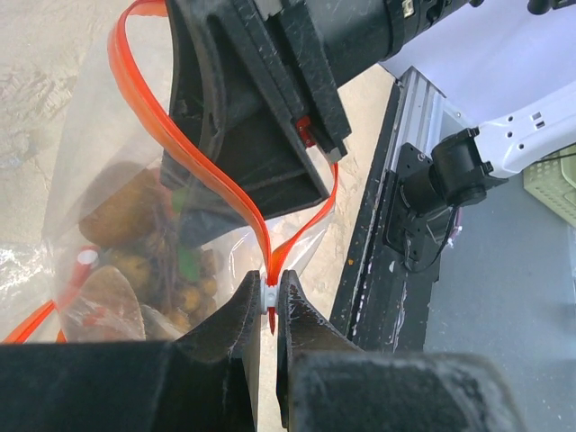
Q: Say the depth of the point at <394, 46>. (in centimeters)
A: 14.8 cm
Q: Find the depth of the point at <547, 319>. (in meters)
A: 0.638 m
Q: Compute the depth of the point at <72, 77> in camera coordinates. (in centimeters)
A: 35.6 cm
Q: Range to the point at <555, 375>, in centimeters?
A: 59.6 cm
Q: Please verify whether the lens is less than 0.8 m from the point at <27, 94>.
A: Yes
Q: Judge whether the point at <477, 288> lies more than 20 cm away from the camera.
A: Yes
